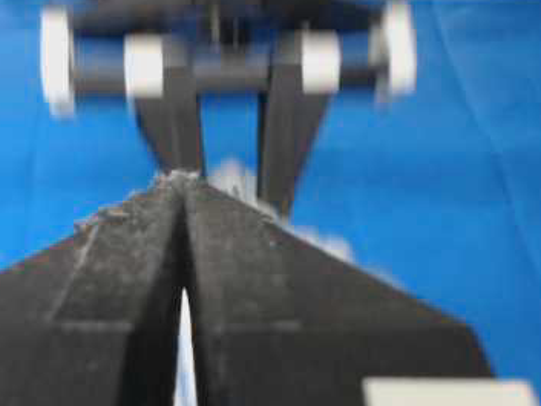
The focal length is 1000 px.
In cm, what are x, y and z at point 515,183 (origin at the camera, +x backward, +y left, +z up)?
(-64.1, -15.4, 1.3)

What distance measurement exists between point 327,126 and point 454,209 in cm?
11.1

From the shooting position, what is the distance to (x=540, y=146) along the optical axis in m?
0.676

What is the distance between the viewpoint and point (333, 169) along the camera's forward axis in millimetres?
639

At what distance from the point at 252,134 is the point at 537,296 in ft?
0.698

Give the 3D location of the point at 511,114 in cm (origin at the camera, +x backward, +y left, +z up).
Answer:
(-70.5, -16.6, 6.2)

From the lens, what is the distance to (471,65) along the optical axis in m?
0.757

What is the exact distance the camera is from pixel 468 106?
0.709 metres

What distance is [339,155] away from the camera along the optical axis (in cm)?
65.2

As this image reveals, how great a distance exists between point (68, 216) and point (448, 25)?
0.374 metres

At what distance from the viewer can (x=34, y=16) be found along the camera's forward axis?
77.4cm

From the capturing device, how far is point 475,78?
2.430ft

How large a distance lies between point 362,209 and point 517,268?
0.095m

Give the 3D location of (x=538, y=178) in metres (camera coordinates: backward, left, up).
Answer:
(-0.647, -0.170, 0.016)

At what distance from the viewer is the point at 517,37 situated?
0.794 metres

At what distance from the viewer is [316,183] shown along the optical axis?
62.6 centimetres
